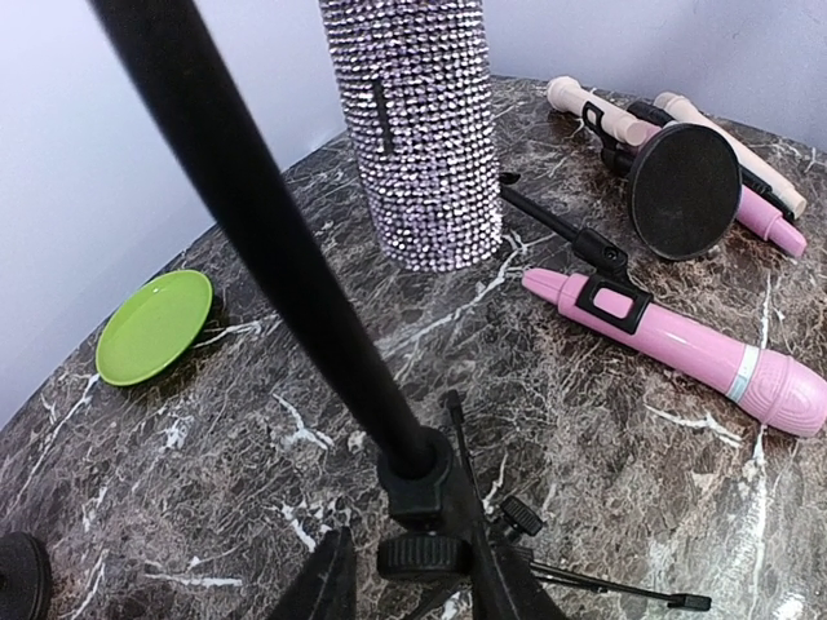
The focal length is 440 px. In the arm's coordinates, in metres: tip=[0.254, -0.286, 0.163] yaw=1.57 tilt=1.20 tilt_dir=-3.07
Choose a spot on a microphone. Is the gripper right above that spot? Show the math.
Microphone: pixel (765, 381)
Spot straight below the gripper: (413, 546)
Error right in the picture ≈ 0.191 m
Error up in the picture ≈ 0.081 m
Picture right, in the arm's axes = (cos(yaw), sin(yaw)) = (cos(1.57), sin(1.57)) = (0.001, 1.000)
Picture up, in the arm's axes = (-sin(yaw), cos(yaw)) = (-1.000, 0.001)
Move = error right × picture right + error up × picture up = 0.191 × (0.001, 1.000) + 0.081 × (-1.000, 0.001) = (-0.081, 0.191) m
Target = tip + move = (0.254, -0.286) + (-0.081, 0.191) = (0.173, -0.095) m
Distance to move = √((-0.081)² + 0.191²) = 0.207 m
Lined up (within 0.02 m)? 0.207 ≥ 0.02, so no
